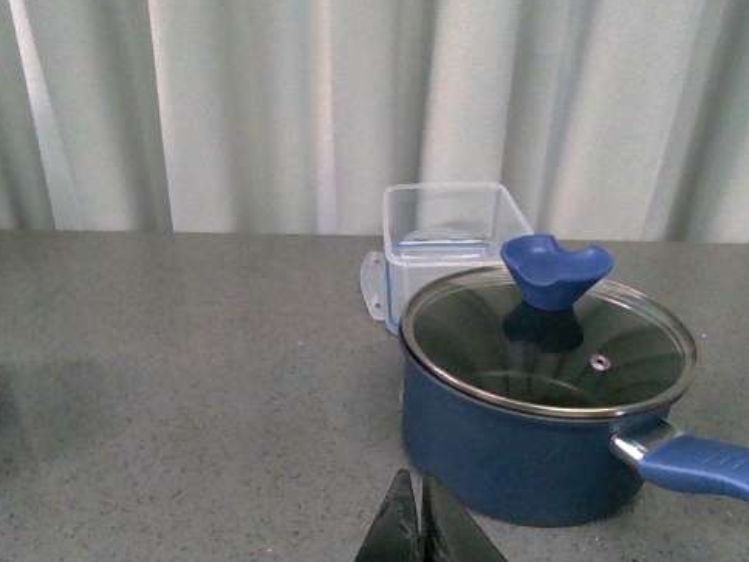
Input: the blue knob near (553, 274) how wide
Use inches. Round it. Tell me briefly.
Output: The blue knob near (553, 274) has a width of 2 inches.
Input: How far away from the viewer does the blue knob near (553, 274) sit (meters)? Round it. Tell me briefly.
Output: The z-distance from the camera to the blue knob near (553, 274) is 0.34 meters.
